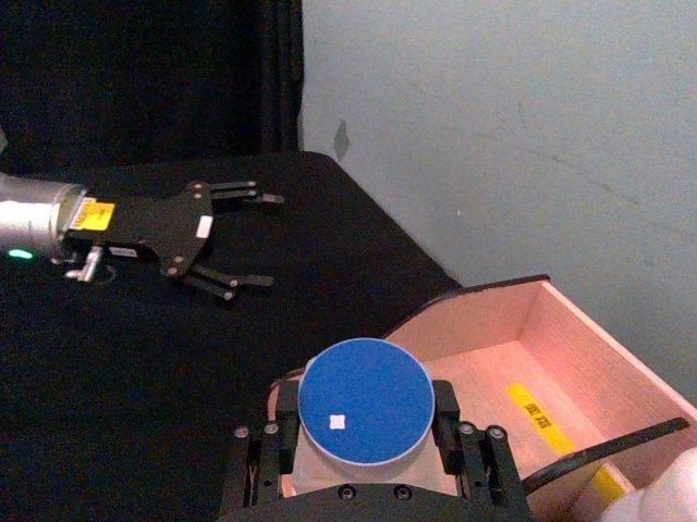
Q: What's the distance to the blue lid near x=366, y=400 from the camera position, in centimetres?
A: Roughly 14.7 centimetres from the viewpoint.
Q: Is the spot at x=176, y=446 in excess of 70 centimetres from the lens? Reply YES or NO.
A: NO
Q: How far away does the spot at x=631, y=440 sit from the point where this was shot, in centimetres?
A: 19.1 centimetres, roughly.
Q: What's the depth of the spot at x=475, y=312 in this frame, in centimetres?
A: It's roughly 27.6 centimetres from the lens.
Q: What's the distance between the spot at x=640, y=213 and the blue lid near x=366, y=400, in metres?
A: Best guess: 0.259 metres.
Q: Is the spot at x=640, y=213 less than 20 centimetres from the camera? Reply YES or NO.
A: NO
